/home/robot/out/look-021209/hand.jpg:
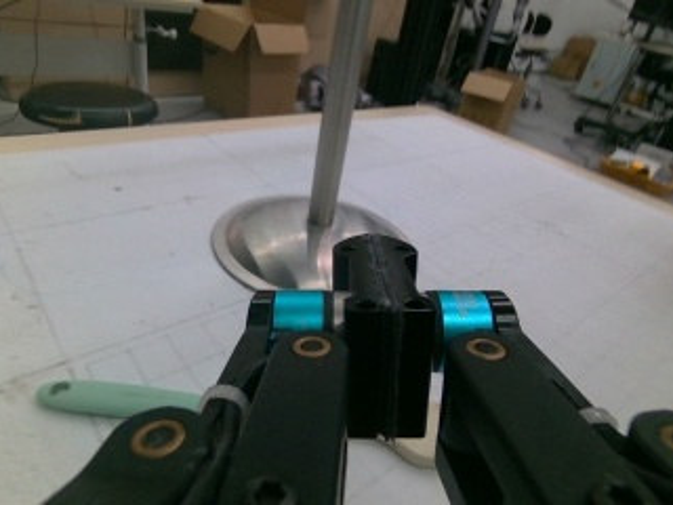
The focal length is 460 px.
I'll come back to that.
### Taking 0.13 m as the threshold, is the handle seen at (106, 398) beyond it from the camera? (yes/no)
Yes.

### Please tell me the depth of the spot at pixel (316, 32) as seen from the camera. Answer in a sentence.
From the lens, the spot at pixel (316, 32) is about 2.81 m away.

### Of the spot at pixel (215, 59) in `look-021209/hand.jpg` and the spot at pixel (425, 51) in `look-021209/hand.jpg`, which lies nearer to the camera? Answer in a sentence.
In the comparison between the spot at pixel (215, 59) in `look-021209/hand.jpg` and the spot at pixel (425, 51) in `look-021209/hand.jpg`, the closer to the camera is the spot at pixel (425, 51) in `look-021209/hand.jpg`.

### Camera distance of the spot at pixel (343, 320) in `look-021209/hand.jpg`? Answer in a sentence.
The range from the camera to the spot at pixel (343, 320) in `look-021209/hand.jpg` is 0.08 m.

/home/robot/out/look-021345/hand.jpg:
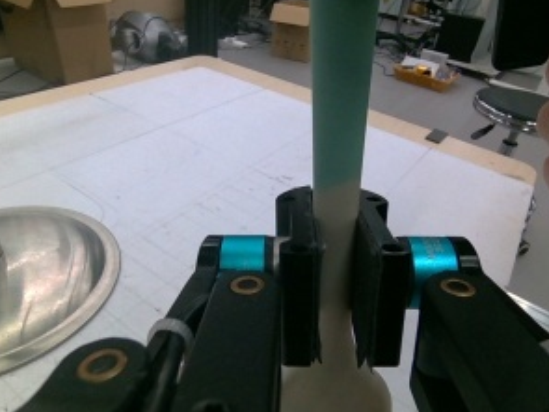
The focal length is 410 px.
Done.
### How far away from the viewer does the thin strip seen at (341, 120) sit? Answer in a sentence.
The distance from the camera to the thin strip seen at (341, 120) is 0.08 m.

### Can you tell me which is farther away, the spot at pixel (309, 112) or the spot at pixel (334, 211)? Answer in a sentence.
Of the pair the spot at pixel (309, 112) and the spot at pixel (334, 211), the one farther out is the spot at pixel (309, 112).

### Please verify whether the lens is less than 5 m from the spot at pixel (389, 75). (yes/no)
Yes.

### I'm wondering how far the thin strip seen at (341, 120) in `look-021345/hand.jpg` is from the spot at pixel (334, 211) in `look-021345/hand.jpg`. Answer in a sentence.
The thin strip seen at (341, 120) in `look-021345/hand.jpg` lies at a distance from the spot at pixel (334, 211) in `look-021345/hand.jpg` of about 0.02 m.

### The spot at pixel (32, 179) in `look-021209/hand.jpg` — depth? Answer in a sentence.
Measured from the camera, the spot at pixel (32, 179) in `look-021209/hand.jpg` is 0.35 m away.

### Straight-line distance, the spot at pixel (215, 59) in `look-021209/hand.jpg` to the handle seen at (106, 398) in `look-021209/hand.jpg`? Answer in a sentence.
The handle seen at (106, 398) in `look-021209/hand.jpg` lies at a distance from the spot at pixel (215, 59) in `look-021209/hand.jpg` of about 2.52 m.

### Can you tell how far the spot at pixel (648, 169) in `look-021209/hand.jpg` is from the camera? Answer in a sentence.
The range from the camera to the spot at pixel (648, 169) in `look-021209/hand.jpg` is 2.55 m.

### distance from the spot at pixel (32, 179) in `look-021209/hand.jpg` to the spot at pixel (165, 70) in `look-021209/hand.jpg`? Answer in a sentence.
Measured in 3D, the distance from the spot at pixel (32, 179) in `look-021209/hand.jpg` to the spot at pixel (165, 70) in `look-021209/hand.jpg` is 2.54 m.

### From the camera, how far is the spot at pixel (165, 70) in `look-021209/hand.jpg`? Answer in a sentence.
The distance between the lens and the spot at pixel (165, 70) in `look-021209/hand.jpg` is 2.57 m.

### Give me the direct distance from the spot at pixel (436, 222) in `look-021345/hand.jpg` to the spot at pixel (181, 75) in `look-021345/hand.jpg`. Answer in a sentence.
The segment joining the spot at pixel (436, 222) in `look-021345/hand.jpg` and the spot at pixel (181, 75) in `look-021345/hand.jpg` has a length of 0.43 m.

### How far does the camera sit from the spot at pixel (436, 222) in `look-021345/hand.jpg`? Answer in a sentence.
Looking through the camera, the spot at pixel (436, 222) in `look-021345/hand.jpg` is about 0.36 m away.

